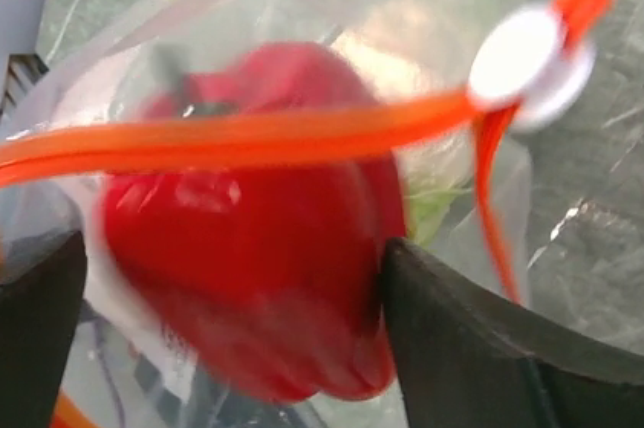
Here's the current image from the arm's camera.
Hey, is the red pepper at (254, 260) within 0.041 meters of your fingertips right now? yes
